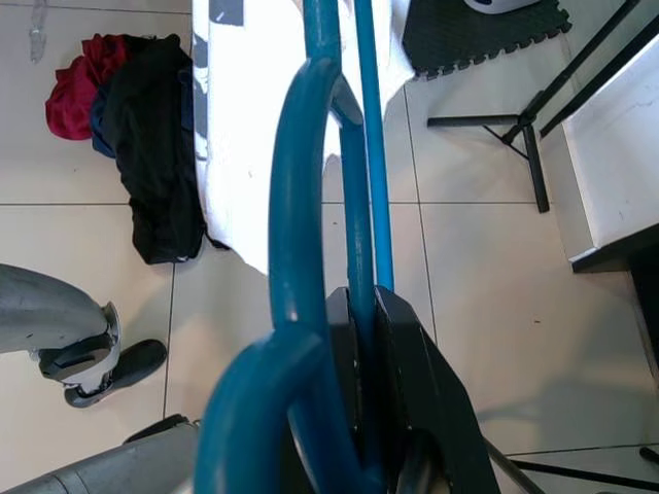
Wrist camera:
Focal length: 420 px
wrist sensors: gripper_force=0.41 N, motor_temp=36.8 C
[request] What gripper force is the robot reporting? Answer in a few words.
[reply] 0.41 N
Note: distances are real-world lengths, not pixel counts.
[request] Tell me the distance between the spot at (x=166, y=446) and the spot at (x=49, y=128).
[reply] A straight line from the spot at (x=166, y=446) to the spot at (x=49, y=128) would be 33.9 in long.
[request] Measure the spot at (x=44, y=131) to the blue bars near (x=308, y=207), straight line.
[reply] The actual distance between the spot at (x=44, y=131) and the blue bars near (x=308, y=207) is close to 44.4 in.
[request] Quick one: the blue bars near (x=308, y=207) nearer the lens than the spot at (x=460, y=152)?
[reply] yes
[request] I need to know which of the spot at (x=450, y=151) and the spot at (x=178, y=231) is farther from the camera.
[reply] Of the pair the spot at (x=450, y=151) and the spot at (x=178, y=231), the one farther out is the spot at (x=450, y=151).
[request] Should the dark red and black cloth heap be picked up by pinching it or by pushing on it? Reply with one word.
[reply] Pinching
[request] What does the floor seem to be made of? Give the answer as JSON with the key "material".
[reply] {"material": "tile"}
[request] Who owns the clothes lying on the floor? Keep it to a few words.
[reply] Can't tell from the photo.
